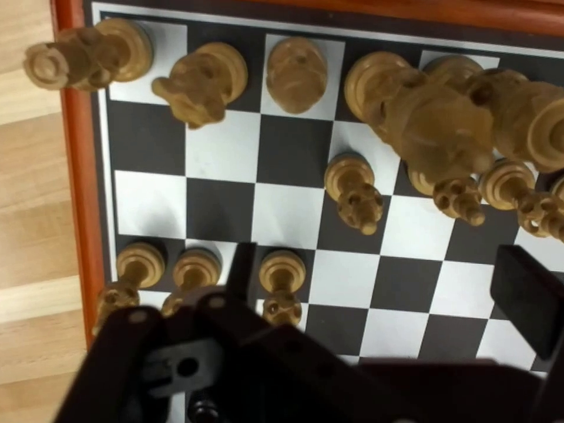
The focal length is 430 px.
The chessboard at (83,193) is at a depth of 26.5 cm.
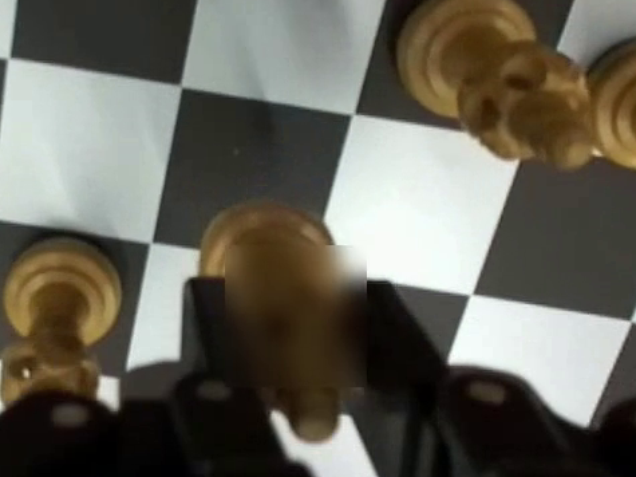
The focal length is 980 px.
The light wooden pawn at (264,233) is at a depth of 19.1 cm.
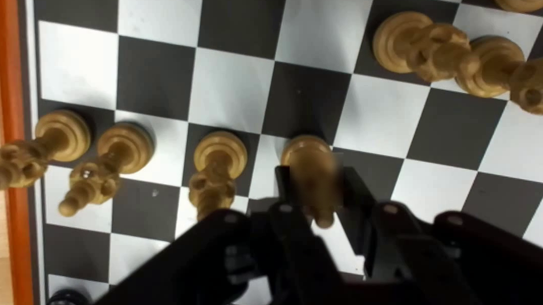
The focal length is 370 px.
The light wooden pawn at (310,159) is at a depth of 18.3 cm.
